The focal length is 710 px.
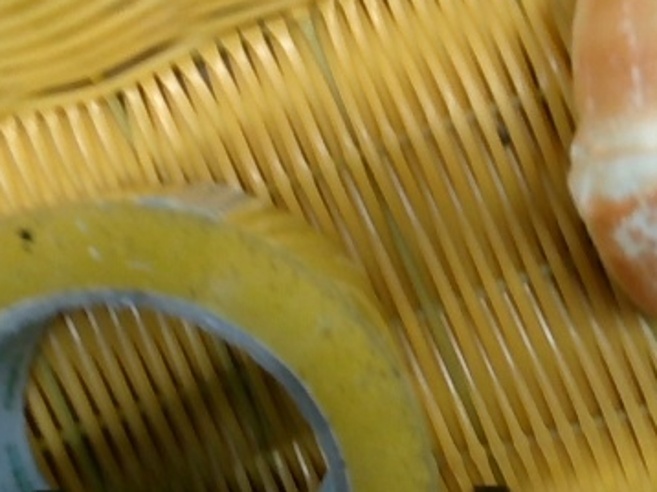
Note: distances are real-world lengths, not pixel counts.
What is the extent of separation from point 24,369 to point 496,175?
11.9 centimetres

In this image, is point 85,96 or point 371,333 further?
point 85,96

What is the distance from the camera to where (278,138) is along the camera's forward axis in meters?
0.162

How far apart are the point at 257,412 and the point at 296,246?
0.060 meters

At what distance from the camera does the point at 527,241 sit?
0.162 meters

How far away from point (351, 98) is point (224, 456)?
90mm

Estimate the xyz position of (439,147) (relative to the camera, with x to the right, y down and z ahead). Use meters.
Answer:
(0.025, -0.022, 0.160)

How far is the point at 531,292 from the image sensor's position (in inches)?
6.53

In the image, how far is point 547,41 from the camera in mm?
154

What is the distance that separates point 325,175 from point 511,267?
47 mm

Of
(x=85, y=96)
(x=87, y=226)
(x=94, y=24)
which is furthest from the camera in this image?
(x=85, y=96)

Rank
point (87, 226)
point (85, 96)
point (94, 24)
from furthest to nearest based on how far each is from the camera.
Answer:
1. point (85, 96)
2. point (94, 24)
3. point (87, 226)

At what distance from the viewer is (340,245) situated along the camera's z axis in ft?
0.536

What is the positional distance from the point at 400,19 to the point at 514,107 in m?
0.032

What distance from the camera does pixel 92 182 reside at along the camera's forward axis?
0.539 ft

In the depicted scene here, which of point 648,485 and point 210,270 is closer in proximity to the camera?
point 210,270

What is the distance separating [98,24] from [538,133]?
0.096m

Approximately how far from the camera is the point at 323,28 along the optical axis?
6.21 inches

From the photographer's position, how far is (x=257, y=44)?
15.9cm

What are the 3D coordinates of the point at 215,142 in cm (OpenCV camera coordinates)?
(-2.6, -2.4, 16.2)

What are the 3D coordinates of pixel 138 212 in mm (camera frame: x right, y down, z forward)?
(-31, -6, 116)

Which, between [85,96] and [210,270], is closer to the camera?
[210,270]

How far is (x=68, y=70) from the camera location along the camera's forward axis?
0.149 m
